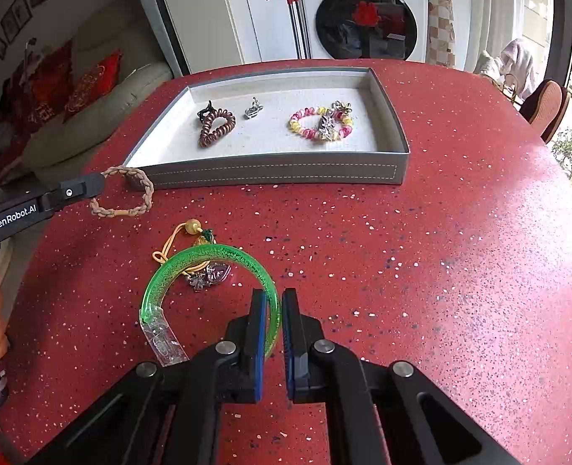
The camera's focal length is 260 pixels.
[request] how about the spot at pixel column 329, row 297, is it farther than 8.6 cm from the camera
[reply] yes
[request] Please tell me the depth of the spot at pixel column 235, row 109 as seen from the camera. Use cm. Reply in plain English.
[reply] That's 33 cm.
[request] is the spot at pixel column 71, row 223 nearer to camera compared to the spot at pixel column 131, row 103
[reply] yes
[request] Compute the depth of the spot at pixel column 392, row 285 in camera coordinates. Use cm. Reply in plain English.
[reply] It's 17 cm away.
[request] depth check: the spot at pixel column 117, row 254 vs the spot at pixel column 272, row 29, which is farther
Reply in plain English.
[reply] The spot at pixel column 272, row 29 is further away.
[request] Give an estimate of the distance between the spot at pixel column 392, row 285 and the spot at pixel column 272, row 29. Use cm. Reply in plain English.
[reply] Around 137 cm, point to point.
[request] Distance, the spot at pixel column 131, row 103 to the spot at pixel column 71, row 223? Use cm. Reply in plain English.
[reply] About 74 cm apart.
